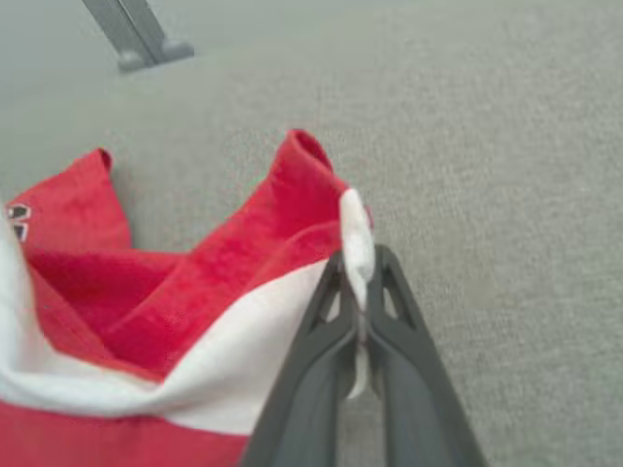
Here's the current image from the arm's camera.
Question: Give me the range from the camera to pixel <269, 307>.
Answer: approximately 4.1 inches

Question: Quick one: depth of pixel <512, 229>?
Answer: approximately 7.0 inches

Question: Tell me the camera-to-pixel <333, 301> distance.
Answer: approximately 3.6 inches

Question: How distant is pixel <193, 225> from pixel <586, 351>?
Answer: approximately 6.6 inches

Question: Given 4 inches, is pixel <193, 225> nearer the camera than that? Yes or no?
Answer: no

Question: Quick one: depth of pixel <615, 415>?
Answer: approximately 5.3 inches

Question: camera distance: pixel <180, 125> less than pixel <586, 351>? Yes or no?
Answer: no

